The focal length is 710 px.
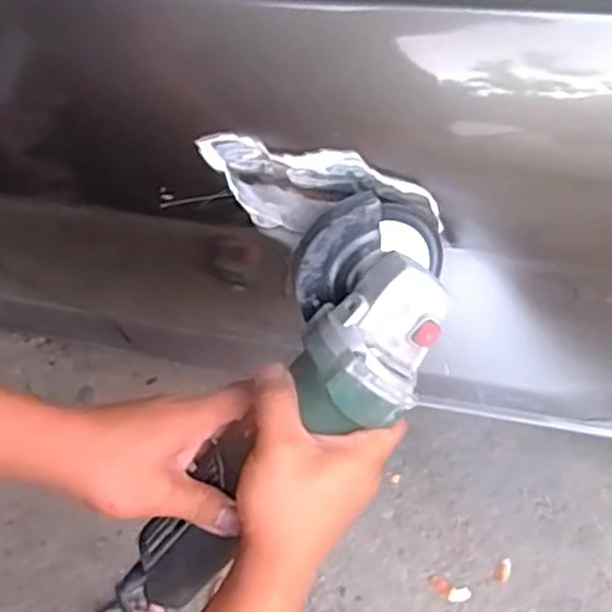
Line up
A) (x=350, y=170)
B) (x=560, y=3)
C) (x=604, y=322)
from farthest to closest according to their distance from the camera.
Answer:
(x=604, y=322)
(x=350, y=170)
(x=560, y=3)

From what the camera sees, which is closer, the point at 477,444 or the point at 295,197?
the point at 295,197

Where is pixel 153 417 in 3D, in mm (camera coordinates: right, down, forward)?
(-87, 64, 411)

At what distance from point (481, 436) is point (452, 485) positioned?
0.103 meters

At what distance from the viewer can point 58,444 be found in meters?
0.388

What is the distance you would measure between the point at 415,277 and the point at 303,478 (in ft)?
0.431

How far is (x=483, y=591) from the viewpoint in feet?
3.873

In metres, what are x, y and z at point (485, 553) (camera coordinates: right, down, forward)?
(0.305, 0.420, 1.211)

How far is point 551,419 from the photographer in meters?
0.964

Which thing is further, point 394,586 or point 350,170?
point 394,586

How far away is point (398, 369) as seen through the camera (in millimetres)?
414

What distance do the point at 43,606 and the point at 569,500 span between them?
921mm

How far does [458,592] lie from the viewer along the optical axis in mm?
1181

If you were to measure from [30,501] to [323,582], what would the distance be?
21.33 inches

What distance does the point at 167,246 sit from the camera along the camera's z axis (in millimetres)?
811

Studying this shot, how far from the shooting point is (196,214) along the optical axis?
51.0 cm

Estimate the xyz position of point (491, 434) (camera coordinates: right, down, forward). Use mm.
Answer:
(337, 234, 1288)

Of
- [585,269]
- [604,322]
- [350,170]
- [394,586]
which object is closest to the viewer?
[350,170]

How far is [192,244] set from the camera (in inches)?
31.54

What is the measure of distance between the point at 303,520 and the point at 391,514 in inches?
35.40

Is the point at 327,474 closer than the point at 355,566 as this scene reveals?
Yes

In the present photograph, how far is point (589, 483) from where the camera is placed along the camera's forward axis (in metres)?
1.247

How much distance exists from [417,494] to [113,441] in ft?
3.107
